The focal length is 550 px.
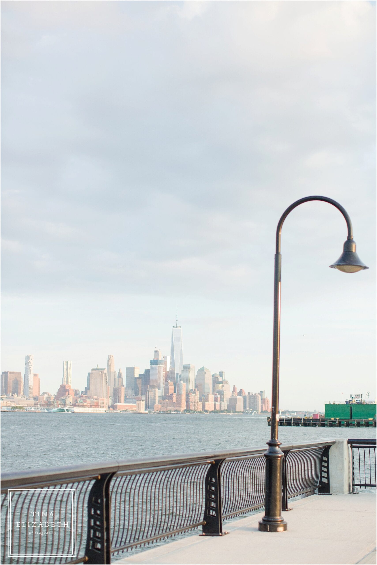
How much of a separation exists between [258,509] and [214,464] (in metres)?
3.00

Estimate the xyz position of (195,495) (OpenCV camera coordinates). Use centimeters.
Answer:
(11, 368, 959)

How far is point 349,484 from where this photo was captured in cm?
1320

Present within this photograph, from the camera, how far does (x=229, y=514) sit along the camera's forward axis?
9375 millimetres

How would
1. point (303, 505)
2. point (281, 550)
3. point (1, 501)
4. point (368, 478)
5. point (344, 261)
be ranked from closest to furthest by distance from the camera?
point (1, 501), point (281, 550), point (344, 261), point (303, 505), point (368, 478)

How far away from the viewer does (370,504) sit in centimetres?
1130

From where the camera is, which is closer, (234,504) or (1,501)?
(1,501)

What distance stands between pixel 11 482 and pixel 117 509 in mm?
17025

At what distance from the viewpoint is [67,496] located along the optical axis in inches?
315

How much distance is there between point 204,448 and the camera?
6538 centimetres

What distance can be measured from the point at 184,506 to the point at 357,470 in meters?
28.0

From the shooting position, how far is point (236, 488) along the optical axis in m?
10.8

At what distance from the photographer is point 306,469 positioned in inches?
490

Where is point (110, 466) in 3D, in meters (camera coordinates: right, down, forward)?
(-0.87, 2.07, 6.22)

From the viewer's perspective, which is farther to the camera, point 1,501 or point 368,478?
point 368,478

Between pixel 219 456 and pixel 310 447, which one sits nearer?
pixel 219 456

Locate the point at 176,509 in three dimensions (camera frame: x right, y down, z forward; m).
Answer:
(-0.20, 3.58, 8.74)

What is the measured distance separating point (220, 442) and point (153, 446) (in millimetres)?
13227

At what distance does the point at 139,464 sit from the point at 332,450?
7.84 m

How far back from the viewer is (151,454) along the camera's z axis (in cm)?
5612

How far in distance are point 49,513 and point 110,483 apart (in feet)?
42.7

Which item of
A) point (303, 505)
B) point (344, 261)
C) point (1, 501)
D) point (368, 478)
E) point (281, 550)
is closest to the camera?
point (1, 501)

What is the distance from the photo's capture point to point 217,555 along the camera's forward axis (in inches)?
284
